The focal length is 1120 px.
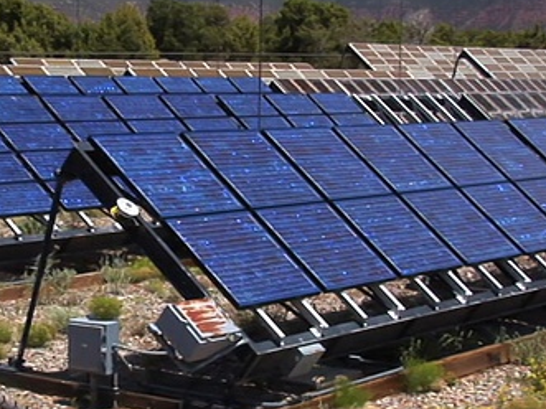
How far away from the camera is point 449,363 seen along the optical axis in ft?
36.6

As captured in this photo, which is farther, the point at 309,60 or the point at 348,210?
the point at 309,60

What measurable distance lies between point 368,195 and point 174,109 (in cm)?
982

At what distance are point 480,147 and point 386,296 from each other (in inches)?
153

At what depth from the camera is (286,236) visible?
1072 centimetres

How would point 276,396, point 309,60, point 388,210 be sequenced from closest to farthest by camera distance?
point 276,396 < point 388,210 < point 309,60

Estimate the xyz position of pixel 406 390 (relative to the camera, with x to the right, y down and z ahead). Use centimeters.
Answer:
(127, 177, 1070)

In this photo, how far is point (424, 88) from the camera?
30832mm

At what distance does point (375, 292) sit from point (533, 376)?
1.76 meters

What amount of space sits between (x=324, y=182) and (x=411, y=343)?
6.37ft

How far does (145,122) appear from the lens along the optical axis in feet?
66.0

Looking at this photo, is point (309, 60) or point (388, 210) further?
point (309, 60)

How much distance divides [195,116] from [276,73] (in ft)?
43.4

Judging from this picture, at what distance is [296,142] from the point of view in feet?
41.8

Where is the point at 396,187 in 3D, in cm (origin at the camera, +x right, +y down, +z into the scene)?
(138, -19, 1261)

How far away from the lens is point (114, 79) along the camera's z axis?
25.3m

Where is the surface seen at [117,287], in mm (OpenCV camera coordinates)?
(-2065, 1109, 14833)

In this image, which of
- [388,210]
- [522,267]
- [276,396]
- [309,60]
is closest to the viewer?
[276,396]

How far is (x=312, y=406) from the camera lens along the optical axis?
988cm

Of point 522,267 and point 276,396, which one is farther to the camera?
point 522,267

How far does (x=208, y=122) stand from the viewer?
21.0m

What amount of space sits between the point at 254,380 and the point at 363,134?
4.53 meters

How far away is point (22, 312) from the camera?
13566 mm
